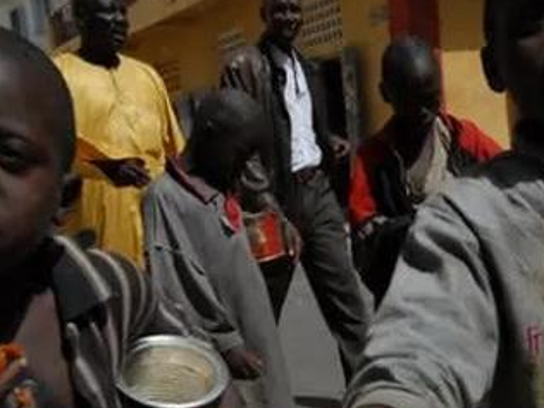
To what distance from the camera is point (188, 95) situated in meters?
22.0

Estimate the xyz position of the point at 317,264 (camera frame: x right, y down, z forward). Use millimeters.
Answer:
(186, 245, 4695)

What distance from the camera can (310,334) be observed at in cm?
765

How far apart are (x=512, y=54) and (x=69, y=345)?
0.73 metres

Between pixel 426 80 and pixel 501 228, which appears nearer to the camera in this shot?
pixel 501 228

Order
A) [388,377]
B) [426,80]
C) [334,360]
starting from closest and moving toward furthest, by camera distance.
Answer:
[388,377] → [426,80] → [334,360]

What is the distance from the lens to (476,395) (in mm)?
1322

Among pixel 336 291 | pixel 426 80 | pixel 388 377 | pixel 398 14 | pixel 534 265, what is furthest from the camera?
pixel 398 14

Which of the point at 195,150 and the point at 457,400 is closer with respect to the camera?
the point at 457,400

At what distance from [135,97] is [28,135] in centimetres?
280

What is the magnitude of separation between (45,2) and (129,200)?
102ft

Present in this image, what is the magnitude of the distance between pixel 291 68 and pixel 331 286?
1.08m

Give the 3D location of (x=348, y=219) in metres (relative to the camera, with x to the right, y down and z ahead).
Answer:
(0.26, 0.05, 3.97)

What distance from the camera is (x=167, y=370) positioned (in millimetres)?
1665

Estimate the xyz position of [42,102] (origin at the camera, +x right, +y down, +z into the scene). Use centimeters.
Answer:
(-30, -13, 158)

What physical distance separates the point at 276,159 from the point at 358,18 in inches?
424

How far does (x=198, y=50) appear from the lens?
21667 mm

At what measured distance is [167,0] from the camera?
20.9m

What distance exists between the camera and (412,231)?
5.00 feet

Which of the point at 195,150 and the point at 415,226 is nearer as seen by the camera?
the point at 415,226

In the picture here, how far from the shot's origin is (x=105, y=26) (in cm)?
428

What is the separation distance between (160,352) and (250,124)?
222cm

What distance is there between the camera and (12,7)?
126 ft
